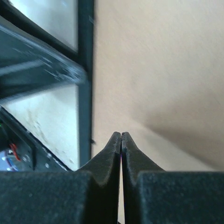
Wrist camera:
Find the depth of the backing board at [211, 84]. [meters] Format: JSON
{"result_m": 0.121}
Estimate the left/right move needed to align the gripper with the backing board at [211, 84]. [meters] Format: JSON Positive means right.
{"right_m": 0.054}
